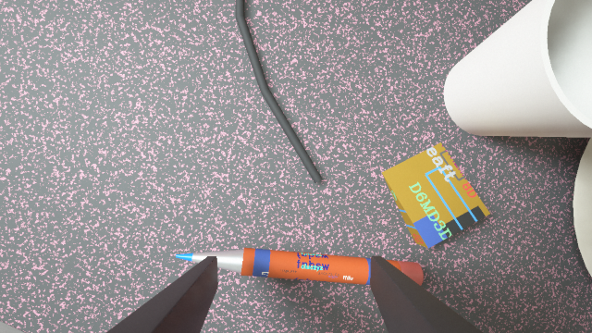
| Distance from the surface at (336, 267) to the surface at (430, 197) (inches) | 3 |
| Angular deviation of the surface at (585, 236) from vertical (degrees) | 74 |
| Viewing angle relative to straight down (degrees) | 8 |
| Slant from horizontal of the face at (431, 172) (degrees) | 18 |
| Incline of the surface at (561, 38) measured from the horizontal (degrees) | 82 |
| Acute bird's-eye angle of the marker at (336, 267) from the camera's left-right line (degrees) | 7 |
